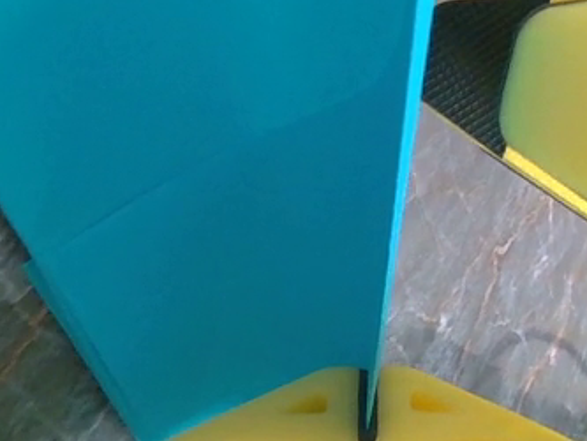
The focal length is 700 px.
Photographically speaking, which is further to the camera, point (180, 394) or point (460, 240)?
point (460, 240)

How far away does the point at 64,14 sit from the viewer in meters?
0.07

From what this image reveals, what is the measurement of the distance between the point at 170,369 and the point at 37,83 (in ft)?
0.14

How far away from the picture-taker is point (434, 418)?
76 mm

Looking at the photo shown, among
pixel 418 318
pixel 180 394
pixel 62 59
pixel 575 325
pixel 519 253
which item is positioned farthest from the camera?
pixel 575 325

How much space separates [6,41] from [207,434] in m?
0.05

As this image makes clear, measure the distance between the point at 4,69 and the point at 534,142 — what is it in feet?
0.18

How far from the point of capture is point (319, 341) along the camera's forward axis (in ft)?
0.30

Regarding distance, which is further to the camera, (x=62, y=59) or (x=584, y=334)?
(x=584, y=334)

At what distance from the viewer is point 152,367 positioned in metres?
0.10

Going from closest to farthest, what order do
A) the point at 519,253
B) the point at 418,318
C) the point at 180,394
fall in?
the point at 180,394, the point at 418,318, the point at 519,253

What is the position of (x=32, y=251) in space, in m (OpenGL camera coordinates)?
(-0.031, -0.003, -0.086)

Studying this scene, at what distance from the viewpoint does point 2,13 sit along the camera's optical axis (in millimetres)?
72

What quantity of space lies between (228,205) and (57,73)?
0.95 inches

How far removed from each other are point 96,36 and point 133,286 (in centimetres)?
3.2

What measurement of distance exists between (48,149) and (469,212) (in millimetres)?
129

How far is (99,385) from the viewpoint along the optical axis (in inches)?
3.86

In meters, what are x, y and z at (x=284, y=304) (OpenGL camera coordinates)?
(-0.001, -0.010, -0.090)

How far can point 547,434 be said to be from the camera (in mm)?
72

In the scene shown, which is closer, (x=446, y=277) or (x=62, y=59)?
(x=62, y=59)

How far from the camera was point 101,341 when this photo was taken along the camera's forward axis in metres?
0.09

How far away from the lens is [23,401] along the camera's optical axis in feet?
0.30

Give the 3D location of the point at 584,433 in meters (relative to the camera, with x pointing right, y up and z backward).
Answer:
(0.137, -0.100, -0.325)
